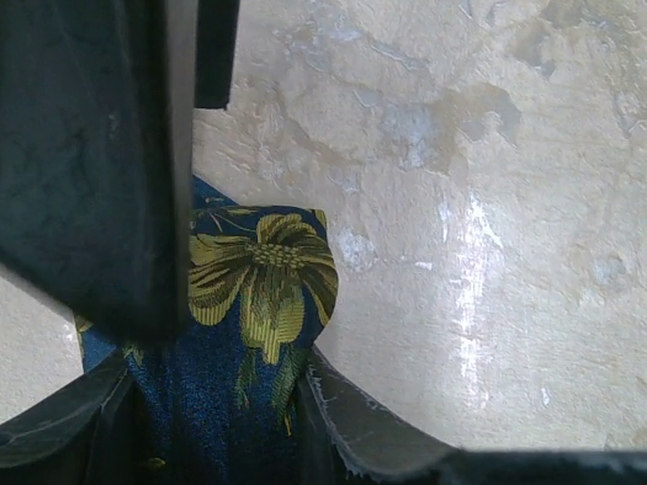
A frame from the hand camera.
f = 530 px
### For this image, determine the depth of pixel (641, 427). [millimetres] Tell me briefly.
The range from the camera to pixel (641, 427) is 171 mm.

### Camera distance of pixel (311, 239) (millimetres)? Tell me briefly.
The estimated depth of pixel (311, 239) from the camera is 130 mm.

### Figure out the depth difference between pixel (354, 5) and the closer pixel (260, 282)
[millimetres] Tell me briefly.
The camera's distance to pixel (354, 5) is greater than its distance to pixel (260, 282) by 88 mm.

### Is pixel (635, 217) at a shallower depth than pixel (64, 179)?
No.

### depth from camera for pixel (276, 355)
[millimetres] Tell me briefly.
The depth of pixel (276, 355) is 102 mm.

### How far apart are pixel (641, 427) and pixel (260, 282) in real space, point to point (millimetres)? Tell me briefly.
The real-world distance between pixel (641, 427) and pixel (260, 282) is approximately 132 mm.

